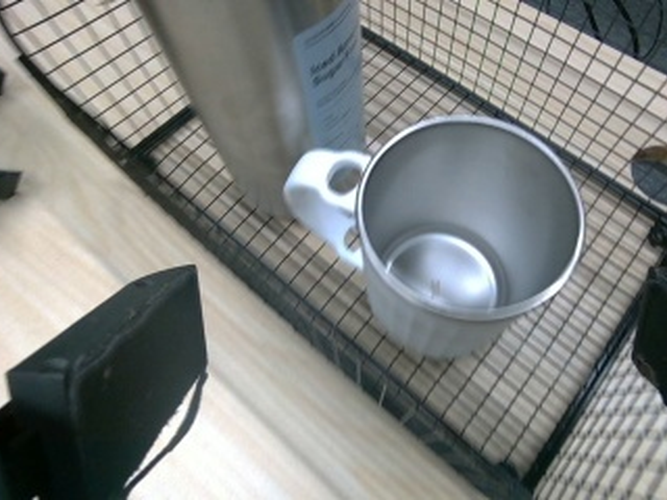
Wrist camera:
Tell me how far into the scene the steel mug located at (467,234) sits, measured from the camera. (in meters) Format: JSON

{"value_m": 0.235}

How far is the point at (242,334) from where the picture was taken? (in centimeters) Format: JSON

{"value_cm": 27.4}

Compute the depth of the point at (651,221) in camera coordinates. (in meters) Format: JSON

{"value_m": 0.275}

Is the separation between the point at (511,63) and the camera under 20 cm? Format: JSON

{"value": false}

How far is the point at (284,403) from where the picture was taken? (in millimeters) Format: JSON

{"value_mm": 256}

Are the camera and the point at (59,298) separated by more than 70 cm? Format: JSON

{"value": false}

